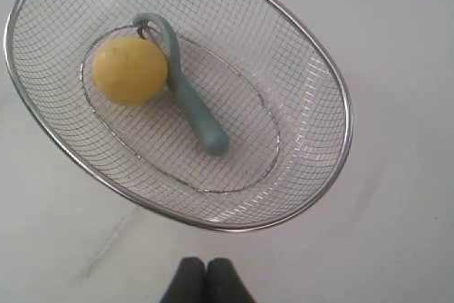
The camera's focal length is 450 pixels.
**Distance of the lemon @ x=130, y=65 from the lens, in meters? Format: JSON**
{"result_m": 0.347}

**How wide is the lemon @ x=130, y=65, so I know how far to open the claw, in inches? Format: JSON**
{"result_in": 2.4}

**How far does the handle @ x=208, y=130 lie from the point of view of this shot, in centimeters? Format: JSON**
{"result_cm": 40.3}

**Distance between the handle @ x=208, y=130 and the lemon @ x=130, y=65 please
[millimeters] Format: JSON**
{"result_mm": 95}

